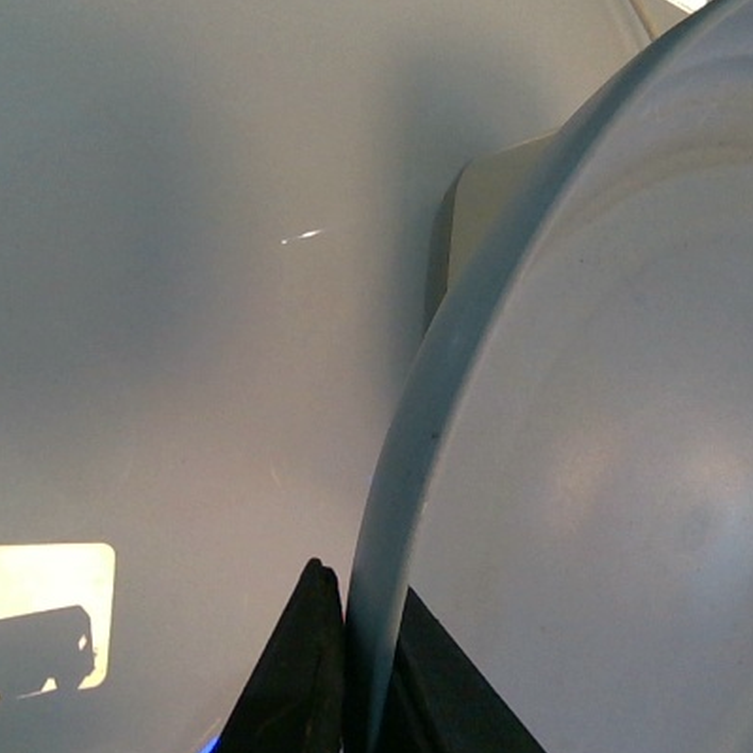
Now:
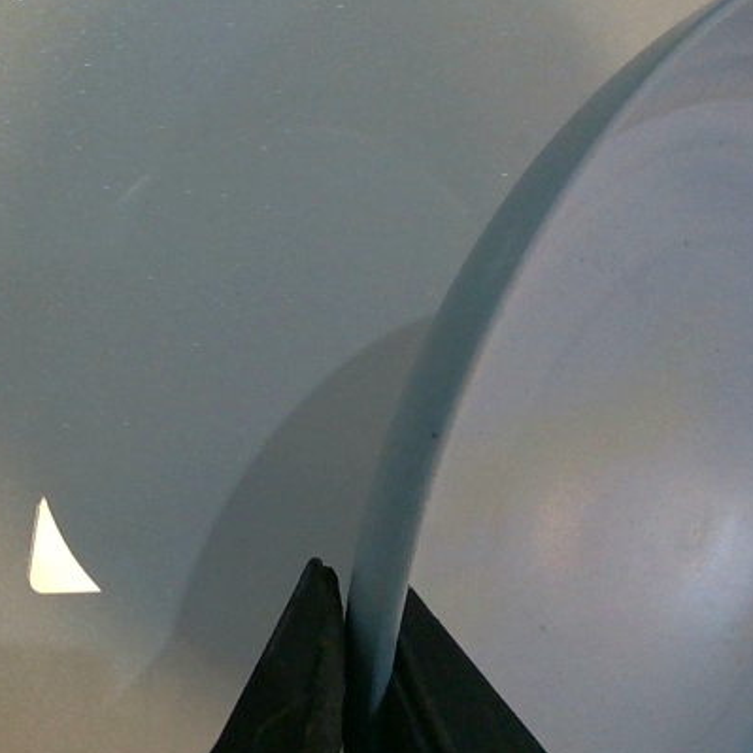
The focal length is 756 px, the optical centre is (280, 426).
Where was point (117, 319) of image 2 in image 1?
out of view
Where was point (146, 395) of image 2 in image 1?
out of view
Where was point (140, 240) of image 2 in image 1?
out of view
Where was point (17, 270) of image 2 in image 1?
out of view
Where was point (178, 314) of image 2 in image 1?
out of view
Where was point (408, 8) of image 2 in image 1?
out of view
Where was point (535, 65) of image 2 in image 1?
out of view
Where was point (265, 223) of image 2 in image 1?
out of view
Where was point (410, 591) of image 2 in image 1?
on the gripper
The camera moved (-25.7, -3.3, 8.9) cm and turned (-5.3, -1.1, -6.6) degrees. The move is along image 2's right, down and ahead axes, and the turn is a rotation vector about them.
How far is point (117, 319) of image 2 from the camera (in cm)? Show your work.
Match in image 1: out of view, so can't triangulate
Depth by eye ≈ 14.7 cm
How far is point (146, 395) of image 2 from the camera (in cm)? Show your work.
Match in image 1: out of view, so can't triangulate
Depth by eye ≈ 15.1 cm
